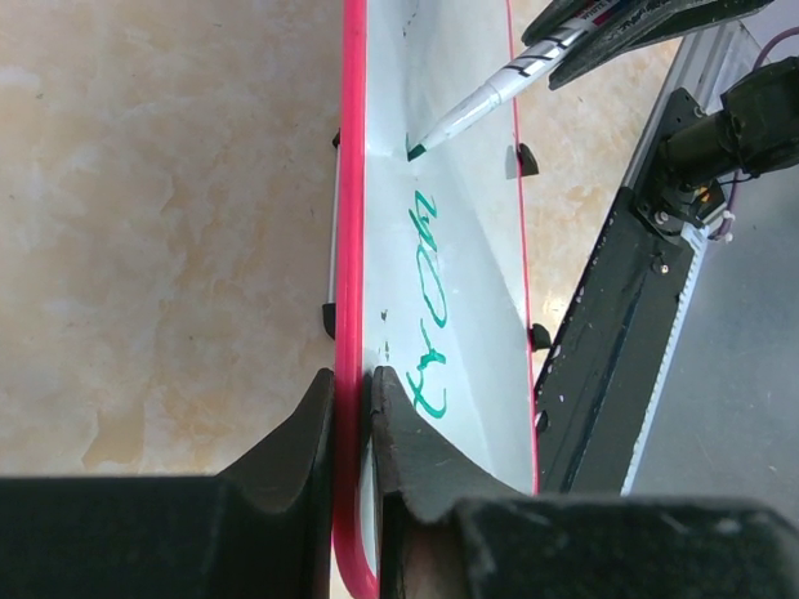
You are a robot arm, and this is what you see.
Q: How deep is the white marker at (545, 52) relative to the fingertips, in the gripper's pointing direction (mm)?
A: 100 mm.
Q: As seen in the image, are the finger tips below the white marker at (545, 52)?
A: Yes.
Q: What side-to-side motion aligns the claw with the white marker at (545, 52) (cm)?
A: Right by 6.2 cm.
